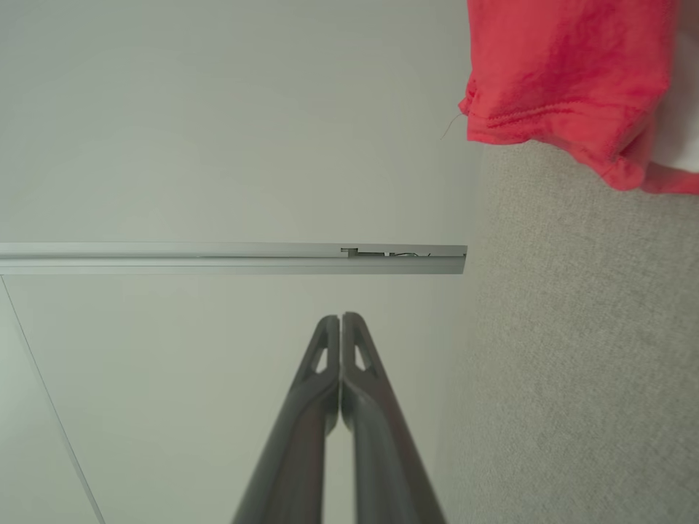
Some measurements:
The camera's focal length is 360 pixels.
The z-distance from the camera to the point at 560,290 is 224 millimetres.
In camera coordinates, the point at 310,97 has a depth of 639 millimetres.
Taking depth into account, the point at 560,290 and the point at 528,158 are 109 millimetres apart.
